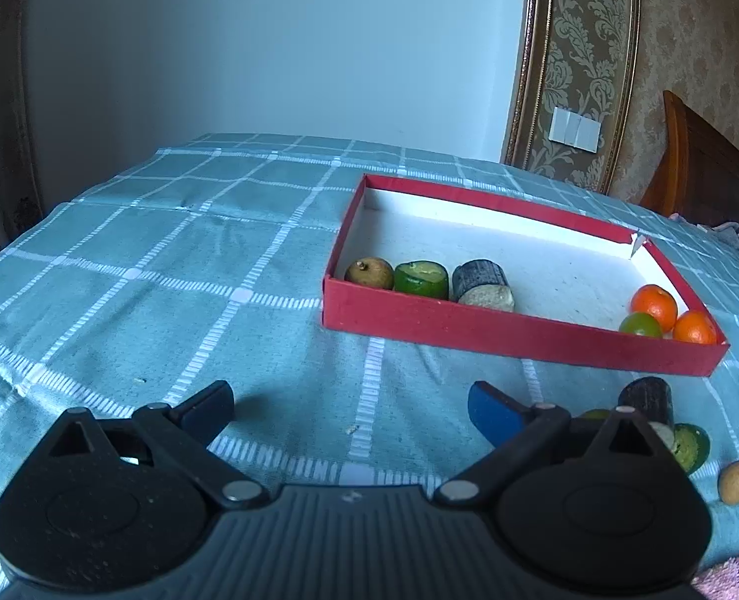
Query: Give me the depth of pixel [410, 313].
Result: Around 189 mm
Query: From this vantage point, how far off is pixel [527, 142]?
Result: Around 775 mm
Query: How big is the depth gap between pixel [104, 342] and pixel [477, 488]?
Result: Around 106 mm
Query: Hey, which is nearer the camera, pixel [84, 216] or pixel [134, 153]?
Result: Pixel [84, 216]
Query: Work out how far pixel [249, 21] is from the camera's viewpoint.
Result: Around 598 mm
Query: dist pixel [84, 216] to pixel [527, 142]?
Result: Around 879 mm
